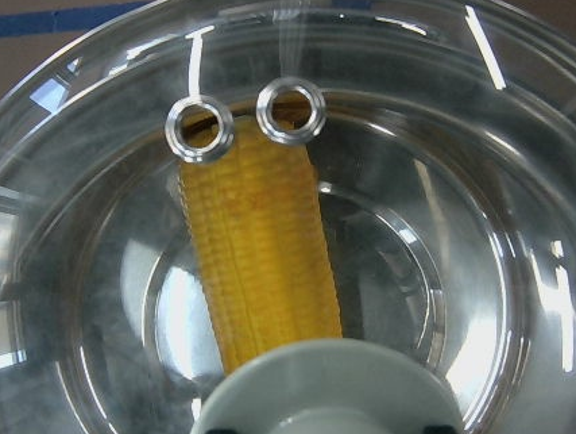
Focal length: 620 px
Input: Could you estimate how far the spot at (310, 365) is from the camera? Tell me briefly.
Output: 0.143m, roughly.
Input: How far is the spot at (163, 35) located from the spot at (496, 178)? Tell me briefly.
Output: Best guess: 0.122m.
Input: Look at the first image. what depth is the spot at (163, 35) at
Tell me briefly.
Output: Looks like 0.172m.
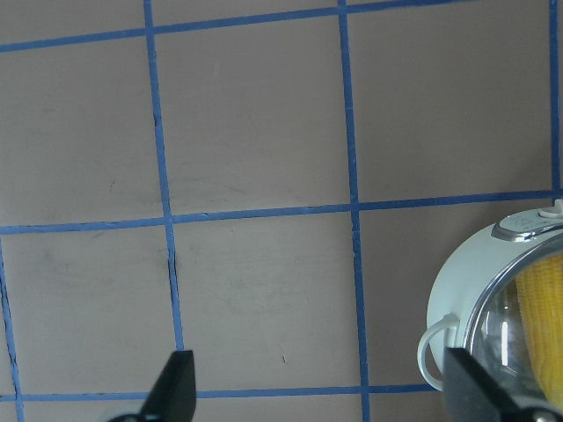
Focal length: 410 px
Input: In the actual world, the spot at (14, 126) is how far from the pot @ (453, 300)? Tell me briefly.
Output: Close to 0.579m.
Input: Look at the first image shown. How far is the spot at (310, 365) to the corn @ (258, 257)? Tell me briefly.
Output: roughly 0.079m
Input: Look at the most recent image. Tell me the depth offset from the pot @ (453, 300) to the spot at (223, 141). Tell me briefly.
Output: Approximately 0.099m.
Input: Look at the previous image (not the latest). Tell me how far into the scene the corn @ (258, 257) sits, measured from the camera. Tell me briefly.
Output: 0.218m, roughly.
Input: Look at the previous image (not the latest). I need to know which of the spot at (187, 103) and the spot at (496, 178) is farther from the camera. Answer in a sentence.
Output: The more distant is the spot at (496, 178).
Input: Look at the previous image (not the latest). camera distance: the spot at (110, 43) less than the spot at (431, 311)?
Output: Yes.
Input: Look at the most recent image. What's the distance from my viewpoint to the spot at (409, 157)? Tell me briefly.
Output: About 0.498m.
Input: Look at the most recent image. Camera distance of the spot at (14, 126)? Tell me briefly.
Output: Looks like 0.535m.
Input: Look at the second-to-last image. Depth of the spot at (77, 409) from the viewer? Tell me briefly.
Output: 0.231m from the camera.
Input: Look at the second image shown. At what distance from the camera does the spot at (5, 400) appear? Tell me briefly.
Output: Close to 0.569m.
